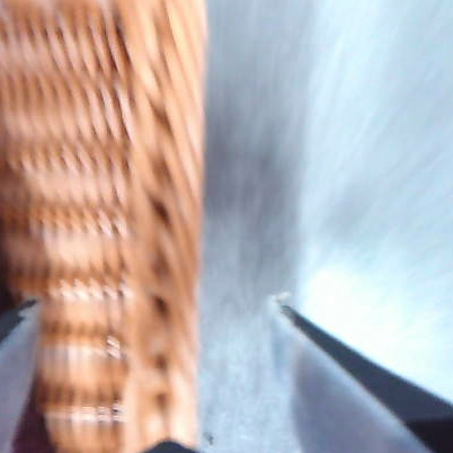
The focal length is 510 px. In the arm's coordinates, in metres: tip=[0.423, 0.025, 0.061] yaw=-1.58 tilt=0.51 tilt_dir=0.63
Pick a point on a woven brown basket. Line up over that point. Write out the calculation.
Woven brown basket: pixel (55, 58)
Where the gripper would land: (162, 311)
Offset right in the picture ~ -0.049 m
Offset up in the picture ~ 0.081 m
Picture right, in the arm's axes = (cos(yaw), sin(yaw)) = (cos(-1.58), sin(-1.58)) = (-0.009, -1.000)
Picture up, in the arm's axes = (-sin(yaw), cos(yaw)) = (1.000, -0.009)
Move = offset right * picture right + offset up * picture up = -0.049 * (-0.009, -1.000) + 0.081 * (1.000, -0.009) = (0.081, 0.048) m
New position = tip + move = (0.423, 0.025) + (0.081, 0.048) = (0.504, 0.073) m
Length of the move = sqrt(0.081**2 + 0.048**2) = 0.094 m
Lined up already (within 0.02 m)? 0.094 >= 0.02, so no
